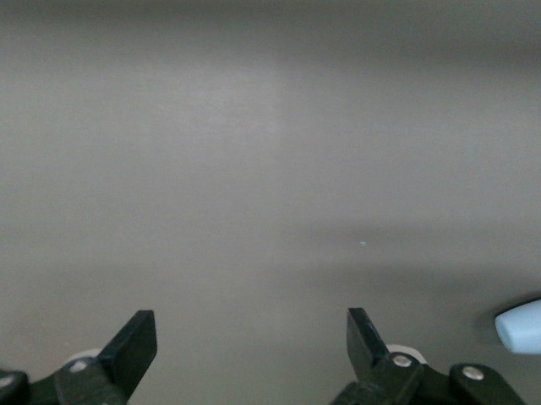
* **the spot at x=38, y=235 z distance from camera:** 556 millimeters.
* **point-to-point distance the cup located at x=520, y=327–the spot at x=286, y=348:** 357 millimeters.
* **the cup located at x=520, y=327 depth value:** 479 millimeters.
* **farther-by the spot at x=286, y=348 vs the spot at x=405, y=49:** 84 millimeters.
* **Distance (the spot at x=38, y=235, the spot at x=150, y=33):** 385 millimeters.
